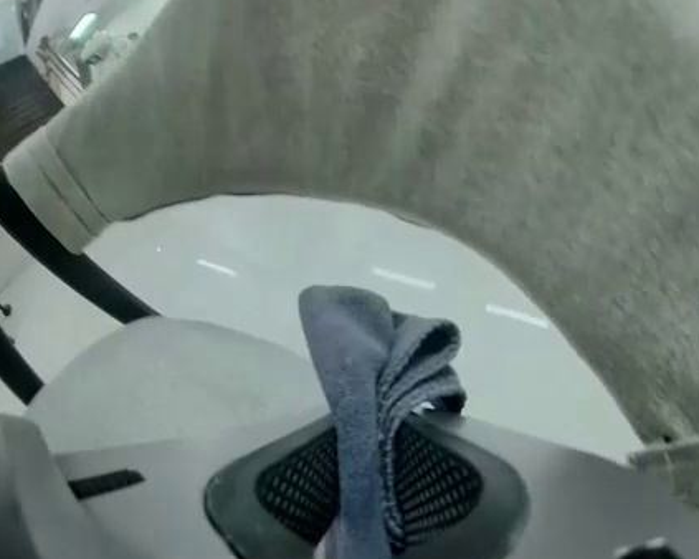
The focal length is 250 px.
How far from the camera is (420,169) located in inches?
5.09

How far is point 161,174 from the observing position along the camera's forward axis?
193mm

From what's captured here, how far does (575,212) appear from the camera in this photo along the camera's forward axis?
0.074 meters

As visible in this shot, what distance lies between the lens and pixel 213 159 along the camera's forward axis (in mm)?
190

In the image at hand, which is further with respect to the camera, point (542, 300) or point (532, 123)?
point (542, 300)

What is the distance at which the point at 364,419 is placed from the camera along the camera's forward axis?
0.084 m

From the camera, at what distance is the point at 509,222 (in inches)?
4.05

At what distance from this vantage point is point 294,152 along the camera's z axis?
17.1 cm

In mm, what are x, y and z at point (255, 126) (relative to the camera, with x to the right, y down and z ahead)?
(-73, -116, 169)

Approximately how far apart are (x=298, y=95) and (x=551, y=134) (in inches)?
5.95

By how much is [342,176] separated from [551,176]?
125mm

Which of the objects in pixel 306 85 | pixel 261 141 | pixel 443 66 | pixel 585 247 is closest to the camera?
pixel 585 247

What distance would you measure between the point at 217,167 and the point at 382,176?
0.481 feet

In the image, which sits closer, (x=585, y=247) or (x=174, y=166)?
(x=585, y=247)

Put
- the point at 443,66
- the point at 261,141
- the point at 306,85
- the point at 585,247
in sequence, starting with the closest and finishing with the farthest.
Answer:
the point at 585,247, the point at 443,66, the point at 306,85, the point at 261,141

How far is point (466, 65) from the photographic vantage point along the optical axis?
8.7cm

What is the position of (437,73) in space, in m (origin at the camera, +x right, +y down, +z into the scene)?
(0.041, -0.103, 0.098)

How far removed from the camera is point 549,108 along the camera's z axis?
69 mm

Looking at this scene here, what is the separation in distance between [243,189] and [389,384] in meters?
0.198

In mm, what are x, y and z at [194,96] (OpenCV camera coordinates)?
(-129, -147, 161)

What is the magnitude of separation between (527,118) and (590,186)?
0.126 feet

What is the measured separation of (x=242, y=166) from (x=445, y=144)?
0.527 feet

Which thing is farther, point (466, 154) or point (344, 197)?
point (344, 197)
